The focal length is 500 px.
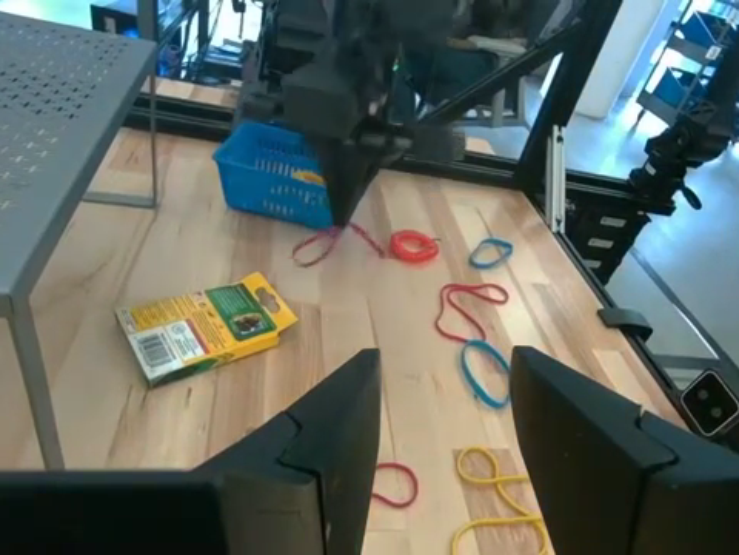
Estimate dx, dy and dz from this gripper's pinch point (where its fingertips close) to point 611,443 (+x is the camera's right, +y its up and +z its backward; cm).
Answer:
(1.4, -0.2, 4.5)

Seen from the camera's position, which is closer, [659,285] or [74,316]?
[74,316]

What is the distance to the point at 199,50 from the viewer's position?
262.9 cm

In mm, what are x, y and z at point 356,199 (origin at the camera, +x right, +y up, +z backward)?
(-10, 67, -434)

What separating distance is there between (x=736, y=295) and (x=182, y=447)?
296.9 centimetres

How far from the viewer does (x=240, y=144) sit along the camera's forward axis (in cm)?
56.6

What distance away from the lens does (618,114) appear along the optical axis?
4.348 m

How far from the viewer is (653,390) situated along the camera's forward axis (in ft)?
1.466

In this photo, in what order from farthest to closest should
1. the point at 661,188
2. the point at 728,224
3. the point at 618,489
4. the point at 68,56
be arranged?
1. the point at 728,224
2. the point at 661,188
3. the point at 68,56
4. the point at 618,489

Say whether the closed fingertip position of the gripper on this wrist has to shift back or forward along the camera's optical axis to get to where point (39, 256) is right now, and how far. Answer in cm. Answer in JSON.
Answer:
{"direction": "forward", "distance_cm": 9.8}

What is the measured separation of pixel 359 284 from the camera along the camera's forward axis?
0.481 metres

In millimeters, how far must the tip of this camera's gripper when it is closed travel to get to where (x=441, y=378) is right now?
306

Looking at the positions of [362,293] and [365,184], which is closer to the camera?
[365,184]

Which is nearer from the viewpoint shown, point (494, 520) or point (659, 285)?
point (494, 520)

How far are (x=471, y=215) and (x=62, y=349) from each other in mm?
471

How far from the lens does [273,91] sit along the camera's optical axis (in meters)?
0.624

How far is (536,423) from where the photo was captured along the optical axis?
88 mm

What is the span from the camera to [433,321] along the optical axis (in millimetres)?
461

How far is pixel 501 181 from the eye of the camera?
737mm

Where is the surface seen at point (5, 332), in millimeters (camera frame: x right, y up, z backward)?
(-248, -37, -356)

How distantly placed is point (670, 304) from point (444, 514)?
2.385 m

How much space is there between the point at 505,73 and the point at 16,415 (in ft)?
2.013

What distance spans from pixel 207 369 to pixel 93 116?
177 mm

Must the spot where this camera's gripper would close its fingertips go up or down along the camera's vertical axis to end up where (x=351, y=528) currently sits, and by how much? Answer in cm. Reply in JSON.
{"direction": "down", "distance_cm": 1.8}

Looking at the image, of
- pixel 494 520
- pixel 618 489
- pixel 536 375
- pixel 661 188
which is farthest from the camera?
pixel 661 188

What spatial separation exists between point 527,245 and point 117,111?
1.532 feet

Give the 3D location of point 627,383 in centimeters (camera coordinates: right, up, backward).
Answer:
(24.1, -9.9, -44.7)
